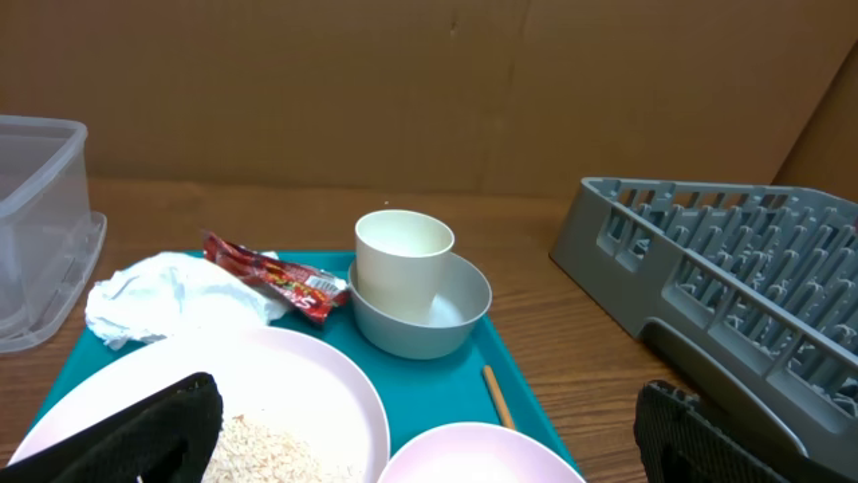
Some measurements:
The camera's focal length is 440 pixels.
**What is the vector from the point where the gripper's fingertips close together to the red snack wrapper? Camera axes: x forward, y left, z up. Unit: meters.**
(0.253, 0.092, -0.004)

